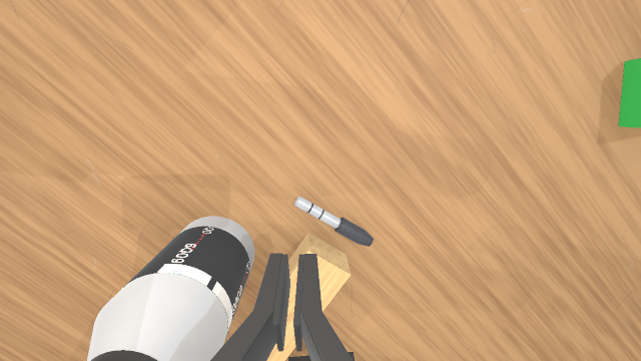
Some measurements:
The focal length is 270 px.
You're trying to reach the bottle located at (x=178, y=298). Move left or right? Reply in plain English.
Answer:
Left, that's it.
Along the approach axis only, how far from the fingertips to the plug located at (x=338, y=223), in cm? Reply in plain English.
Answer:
About 5.1 cm.
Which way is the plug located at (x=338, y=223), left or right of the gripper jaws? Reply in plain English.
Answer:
Right!
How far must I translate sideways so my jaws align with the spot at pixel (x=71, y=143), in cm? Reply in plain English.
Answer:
Around 13.0 cm left.
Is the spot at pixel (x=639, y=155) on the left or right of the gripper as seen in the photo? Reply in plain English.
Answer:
Pretty sure it's right.
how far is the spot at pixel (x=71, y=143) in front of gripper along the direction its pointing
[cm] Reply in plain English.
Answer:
Around 7.0 cm forward.
